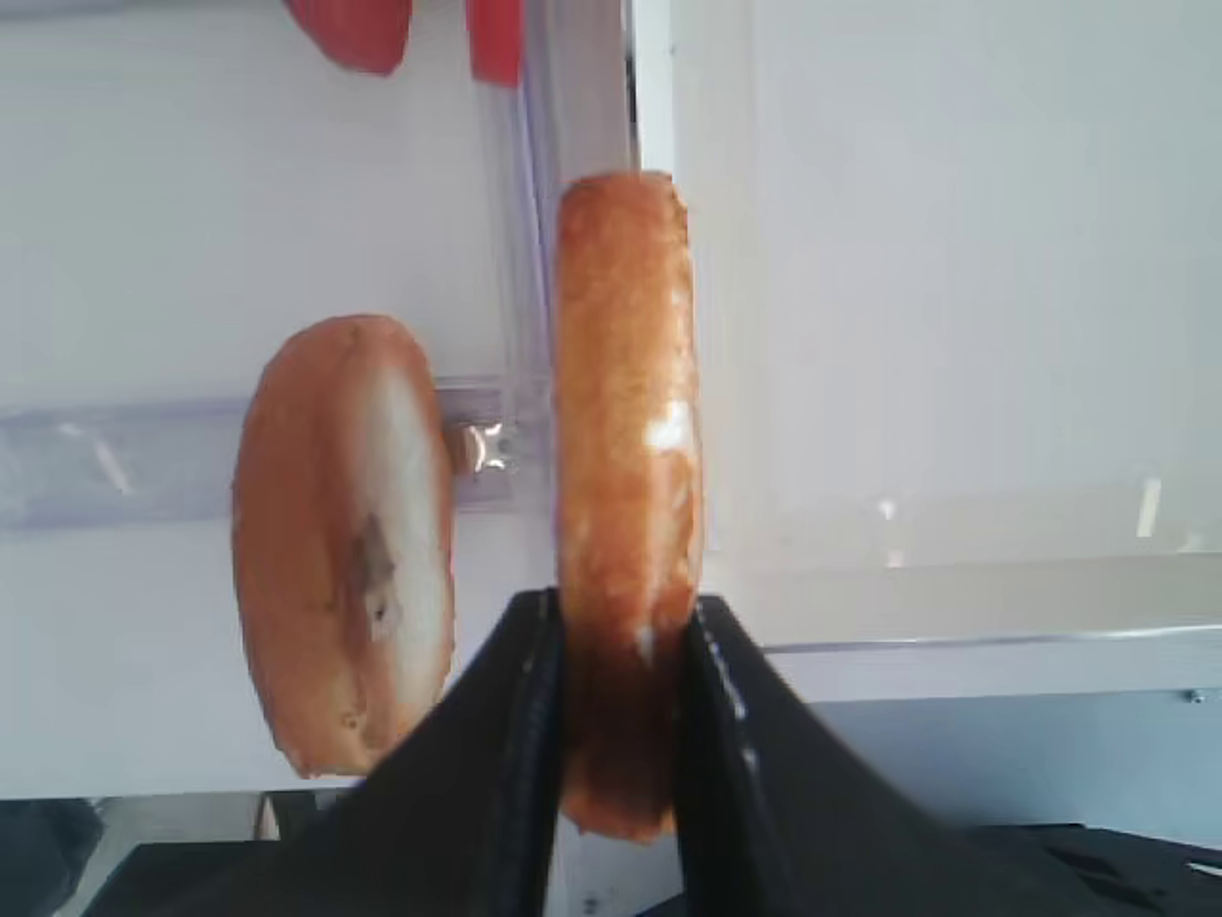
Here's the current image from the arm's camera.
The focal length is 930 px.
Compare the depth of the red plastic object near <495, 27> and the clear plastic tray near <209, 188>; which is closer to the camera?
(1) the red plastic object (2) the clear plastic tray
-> (1) the red plastic object
